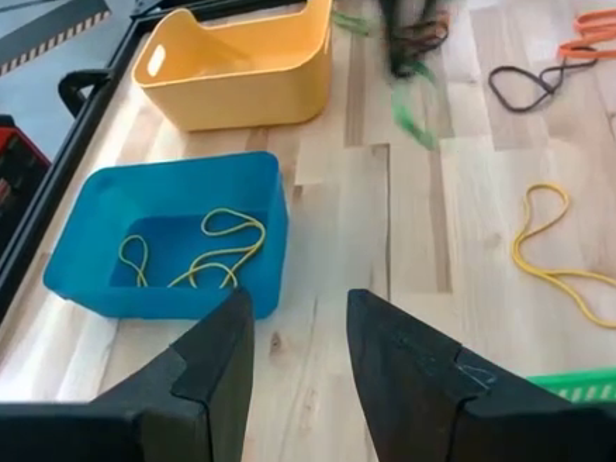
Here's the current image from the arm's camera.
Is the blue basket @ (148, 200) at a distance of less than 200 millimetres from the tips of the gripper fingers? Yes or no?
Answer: no
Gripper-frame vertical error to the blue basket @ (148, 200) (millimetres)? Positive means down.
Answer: 69
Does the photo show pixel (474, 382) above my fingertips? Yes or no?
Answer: no
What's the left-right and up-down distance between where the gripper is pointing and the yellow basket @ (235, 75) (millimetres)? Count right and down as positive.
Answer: [-34, -44]
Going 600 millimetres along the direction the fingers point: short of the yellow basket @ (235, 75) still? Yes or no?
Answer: no
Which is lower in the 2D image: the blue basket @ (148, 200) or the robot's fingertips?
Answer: the robot's fingertips
